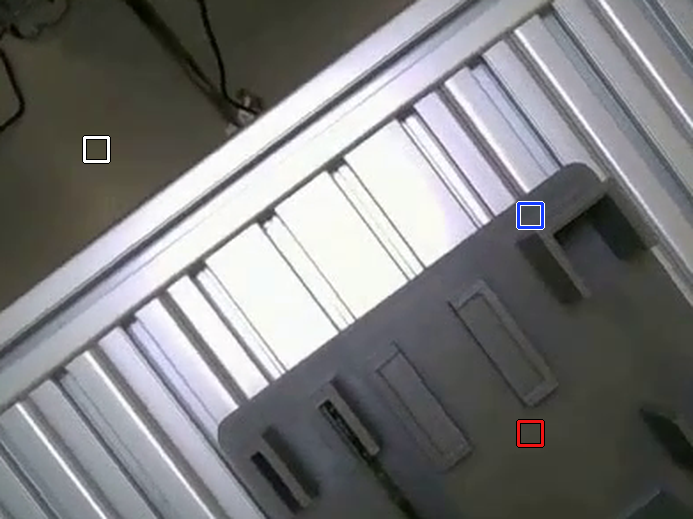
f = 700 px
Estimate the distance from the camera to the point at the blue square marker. Somewhere near 12.3 inches.
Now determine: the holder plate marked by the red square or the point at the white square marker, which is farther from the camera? The point at the white square marker, by depth.
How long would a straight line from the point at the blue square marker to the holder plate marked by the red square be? My estimate is 3.8 inches.
